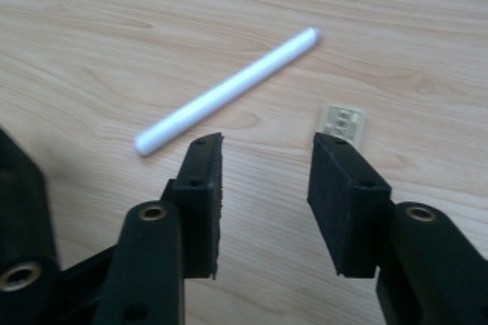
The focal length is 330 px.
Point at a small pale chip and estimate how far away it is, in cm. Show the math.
Pixel: (344, 122)
Edges: (322, 114), (362, 131)
Apparent size = √((362 - 322)² + (131 - 114)²) = 43 px
Actual size ≈ 2.3 cm
Distance = focal length × actual size / apparent size = 330 × 2.3 / 43 = 17.7 cm
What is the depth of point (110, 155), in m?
0.20
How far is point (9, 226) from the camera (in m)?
0.12
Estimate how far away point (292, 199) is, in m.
0.17
